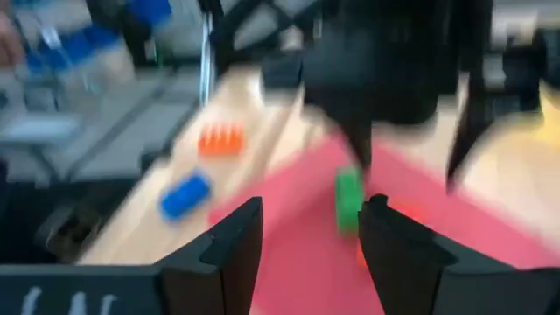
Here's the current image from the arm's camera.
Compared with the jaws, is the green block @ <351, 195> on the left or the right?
right

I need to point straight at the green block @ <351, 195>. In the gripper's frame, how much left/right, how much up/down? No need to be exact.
right by 0.06 m / down by 0.08 m

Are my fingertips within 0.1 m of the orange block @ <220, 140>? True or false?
false

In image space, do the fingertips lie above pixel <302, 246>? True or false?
true

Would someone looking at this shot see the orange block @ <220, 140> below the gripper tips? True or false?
false

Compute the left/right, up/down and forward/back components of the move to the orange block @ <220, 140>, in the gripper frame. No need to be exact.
left by 0.10 m / down by 0.07 m / forward by 0.31 m

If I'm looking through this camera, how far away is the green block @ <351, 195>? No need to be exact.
0.28 m

